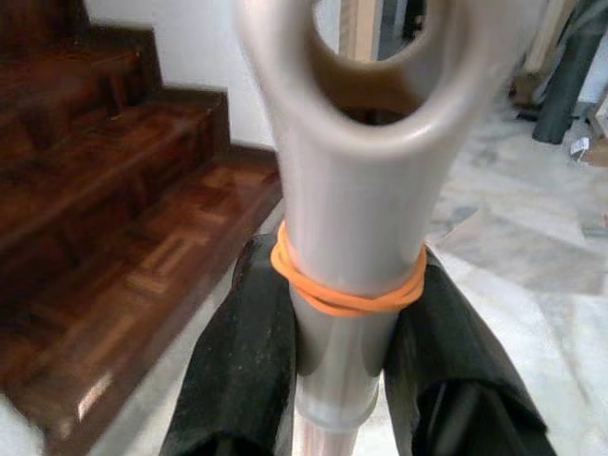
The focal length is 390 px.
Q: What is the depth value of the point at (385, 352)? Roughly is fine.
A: 8 centimeters.
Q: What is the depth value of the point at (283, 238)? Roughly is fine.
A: 7 centimeters.
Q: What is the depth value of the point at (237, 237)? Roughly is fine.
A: 103 centimeters.
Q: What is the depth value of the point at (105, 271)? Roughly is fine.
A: 89 centimeters.
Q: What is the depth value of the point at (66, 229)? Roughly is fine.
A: 85 centimeters.
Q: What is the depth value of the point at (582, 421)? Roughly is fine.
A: 81 centimeters.
